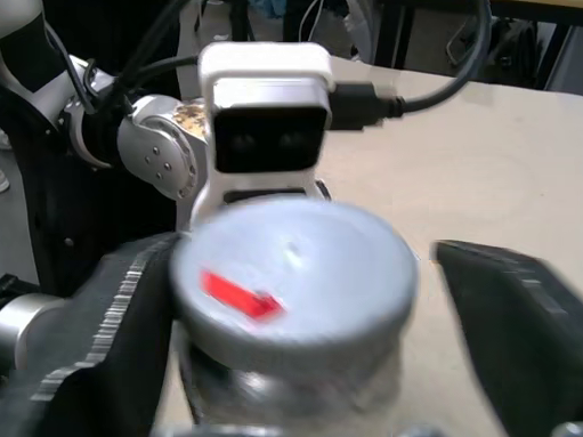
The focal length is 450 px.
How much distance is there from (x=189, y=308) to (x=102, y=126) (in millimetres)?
247

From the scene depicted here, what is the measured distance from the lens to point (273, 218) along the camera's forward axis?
10.0 centimetres

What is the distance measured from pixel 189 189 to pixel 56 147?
0.115m

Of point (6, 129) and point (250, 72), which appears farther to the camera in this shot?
point (6, 129)

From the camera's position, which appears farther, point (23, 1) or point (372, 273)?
point (23, 1)

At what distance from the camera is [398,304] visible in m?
0.083

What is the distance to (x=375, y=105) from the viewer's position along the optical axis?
172mm

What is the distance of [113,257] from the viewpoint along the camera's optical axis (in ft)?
0.248

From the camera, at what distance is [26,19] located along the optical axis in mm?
272

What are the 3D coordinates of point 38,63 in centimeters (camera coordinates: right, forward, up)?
(-17.1, 29.1, 10.5)

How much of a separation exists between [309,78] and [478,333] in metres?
0.101

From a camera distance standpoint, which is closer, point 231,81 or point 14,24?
point 231,81

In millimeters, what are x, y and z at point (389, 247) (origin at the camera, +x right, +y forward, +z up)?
(20, 94, -6)

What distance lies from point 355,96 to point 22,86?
240 mm

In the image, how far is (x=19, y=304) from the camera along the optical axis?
0.340m

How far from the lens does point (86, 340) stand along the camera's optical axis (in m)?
0.061

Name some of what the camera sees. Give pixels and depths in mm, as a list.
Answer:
- lid [294, 275]: 85 mm

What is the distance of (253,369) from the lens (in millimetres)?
77
